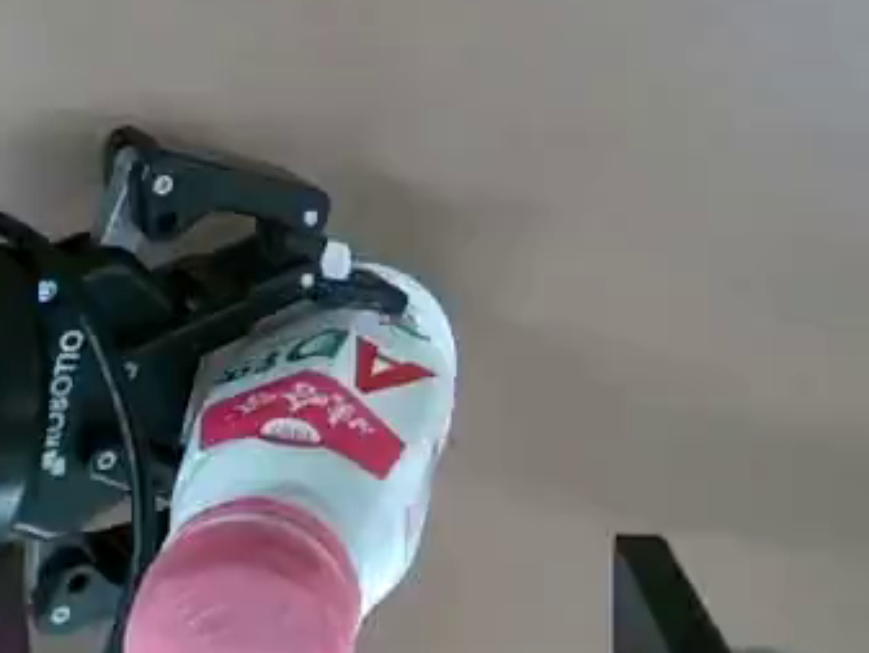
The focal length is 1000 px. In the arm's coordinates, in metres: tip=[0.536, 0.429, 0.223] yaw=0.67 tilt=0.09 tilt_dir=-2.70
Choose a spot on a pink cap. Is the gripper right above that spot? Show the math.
Pink cap: pixel (243, 618)
Where the gripper would land: (389, 357)
Error right in the image ≈ -0.019 m
Error up in the image ≈ -0.024 m
Image right, in the arm's axes = (cos(yaw), sin(yaw)) = (cos(0.67), sin(0.67)) = (0.784, 0.621)
Image up, in the arm's axes = (-sin(yaw), cos(yaw)) = (-0.621, 0.784)
Move = error right × image right + error up × image up = -0.019 × (0.784, 0.621) + (-0.024) × (-0.621, 0.784) = (0.000, -0.031) m
Goal = tip + move = (0.536, 0.429) + (0.000, -0.031) = (0.536, 0.398) m
Length of the move = √(0.000² + (-0.031)²) = 0.031 m
Lined up (within 0.02 m)? 0.031 ≥ 0.02, so no
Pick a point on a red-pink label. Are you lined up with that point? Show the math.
Red-pink label: pixel (308, 411)
Where the gripper would land: (389, 357)
Error right in the image ≈ -0.016 m
Error up in the image ≈ -0.003 m
Image right, in the arm's axes = (cos(yaw), sin(yaw)) = (cos(0.67), sin(0.67)) = (0.784, 0.621)
Image up, in the arm's axes = (-sin(yaw), cos(yaw)) = (-0.621, 0.784)
Move = error right × image right + error up × image up = -0.016 × (0.784, 0.621) + (-0.003) × (-0.621, 0.784) = (-0.011, -0.012) m
Goal = tip + move = (0.536, 0.429) + (-0.011, -0.012) = (0.525, 0.417) m
Length of the move = √((-0.011)² + (-0.012)²) = 0.016 m
Lined up (within 0.02 m)? 0.016 < 0.02, so yes
